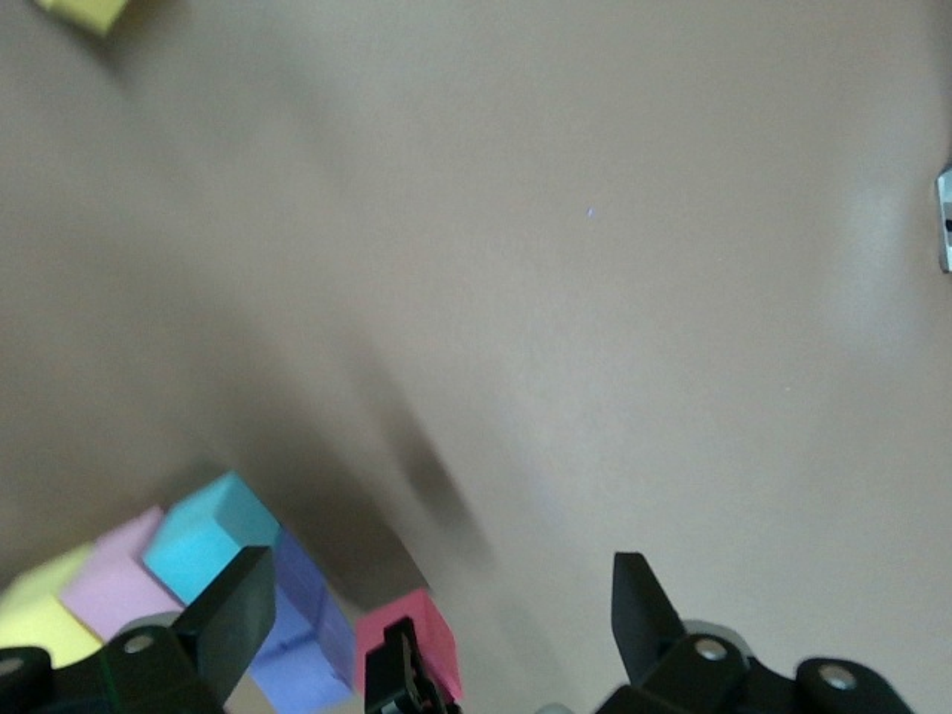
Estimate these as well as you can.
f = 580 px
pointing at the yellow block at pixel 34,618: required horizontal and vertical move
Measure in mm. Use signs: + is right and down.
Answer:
[-292, +130]
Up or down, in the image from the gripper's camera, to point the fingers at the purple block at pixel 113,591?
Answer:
down
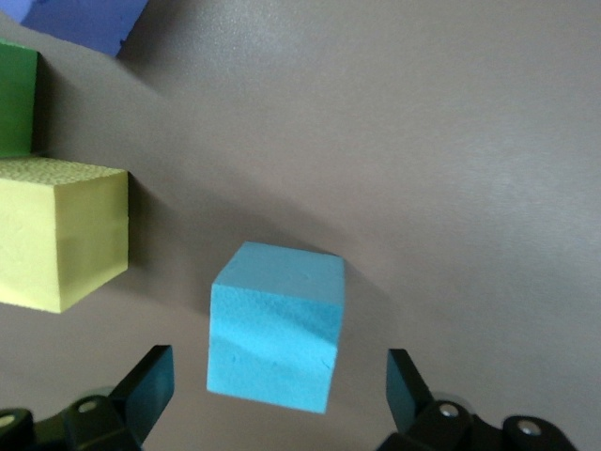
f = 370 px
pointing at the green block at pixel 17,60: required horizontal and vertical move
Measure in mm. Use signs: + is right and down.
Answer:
[-141, -149]
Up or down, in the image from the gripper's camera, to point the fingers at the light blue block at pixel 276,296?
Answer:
up
